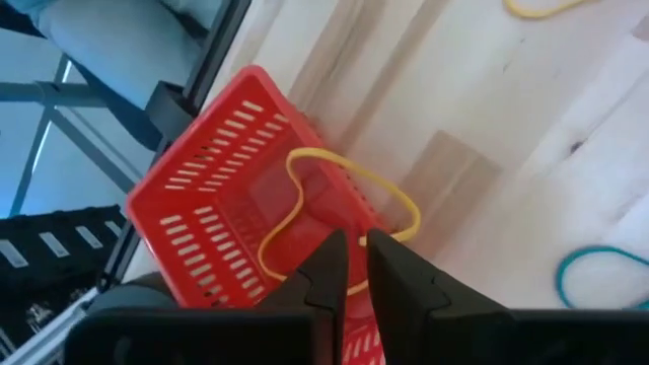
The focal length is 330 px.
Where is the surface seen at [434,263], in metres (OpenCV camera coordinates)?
(0.060, 0.043, 0.180)

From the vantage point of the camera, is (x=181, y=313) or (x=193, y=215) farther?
(x=193, y=215)

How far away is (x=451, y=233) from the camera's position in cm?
17.6

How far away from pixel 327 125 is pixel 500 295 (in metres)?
0.132

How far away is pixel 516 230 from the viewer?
16.4 centimetres

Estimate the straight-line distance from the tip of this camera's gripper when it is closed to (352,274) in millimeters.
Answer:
88

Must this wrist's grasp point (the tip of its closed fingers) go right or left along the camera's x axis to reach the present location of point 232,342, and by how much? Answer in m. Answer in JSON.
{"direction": "left", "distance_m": 0.021}

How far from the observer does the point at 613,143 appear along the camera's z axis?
0.482 feet

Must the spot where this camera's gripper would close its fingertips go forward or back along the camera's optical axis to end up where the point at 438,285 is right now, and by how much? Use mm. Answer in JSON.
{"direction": "back", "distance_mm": 42}

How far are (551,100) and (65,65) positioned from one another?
6.577 feet

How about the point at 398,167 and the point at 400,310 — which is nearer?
the point at 400,310

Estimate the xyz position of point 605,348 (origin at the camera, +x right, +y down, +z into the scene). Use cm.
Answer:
(3.1, 1.8, 3.6)

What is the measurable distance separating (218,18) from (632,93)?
0.229 metres

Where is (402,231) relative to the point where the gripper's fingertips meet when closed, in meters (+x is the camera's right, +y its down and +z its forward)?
(0.032, 0.007, 0.072)

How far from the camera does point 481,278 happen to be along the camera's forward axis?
172mm

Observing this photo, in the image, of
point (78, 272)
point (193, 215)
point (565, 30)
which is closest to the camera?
point (565, 30)

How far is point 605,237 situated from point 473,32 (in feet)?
0.380

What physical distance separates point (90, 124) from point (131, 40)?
123.8 cm

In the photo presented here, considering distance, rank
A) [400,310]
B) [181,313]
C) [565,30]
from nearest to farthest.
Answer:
[181,313]
[400,310]
[565,30]

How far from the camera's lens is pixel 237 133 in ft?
0.562

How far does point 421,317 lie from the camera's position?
0.061 meters

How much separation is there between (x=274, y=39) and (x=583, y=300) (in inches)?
8.64

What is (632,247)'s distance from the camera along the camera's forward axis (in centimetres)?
14.7

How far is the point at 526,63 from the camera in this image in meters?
0.156

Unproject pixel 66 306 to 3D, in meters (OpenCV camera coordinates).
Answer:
(-0.300, 0.142, 0.377)

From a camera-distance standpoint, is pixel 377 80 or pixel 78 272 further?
pixel 78 272

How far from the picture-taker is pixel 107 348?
3.7 cm
